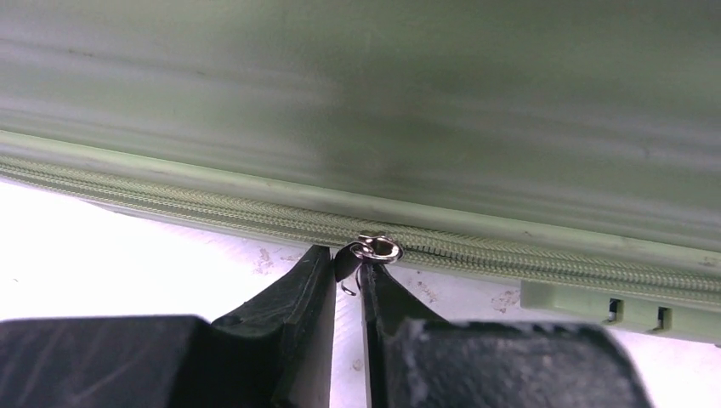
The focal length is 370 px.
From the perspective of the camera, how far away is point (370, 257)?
0.121 m

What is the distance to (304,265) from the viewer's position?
118mm

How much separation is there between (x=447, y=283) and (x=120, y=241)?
21.8 cm

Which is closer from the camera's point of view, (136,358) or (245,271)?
(136,358)

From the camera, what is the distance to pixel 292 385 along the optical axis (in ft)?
0.215

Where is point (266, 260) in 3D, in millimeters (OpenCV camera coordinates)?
(-60, 34, 240)

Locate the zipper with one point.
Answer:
[212, 211]

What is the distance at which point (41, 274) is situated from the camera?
239mm

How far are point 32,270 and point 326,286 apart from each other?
241 millimetres

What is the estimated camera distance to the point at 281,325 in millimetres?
69

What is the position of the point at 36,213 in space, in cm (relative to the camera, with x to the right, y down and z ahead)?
(-22.3, 0.3, 25.1)

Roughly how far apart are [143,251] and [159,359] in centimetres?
24.6

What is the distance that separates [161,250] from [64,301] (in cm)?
6.7

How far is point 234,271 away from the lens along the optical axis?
23.8 cm

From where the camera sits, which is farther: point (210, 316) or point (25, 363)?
point (210, 316)

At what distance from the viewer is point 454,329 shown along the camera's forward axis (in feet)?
0.108

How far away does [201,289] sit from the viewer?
235 millimetres
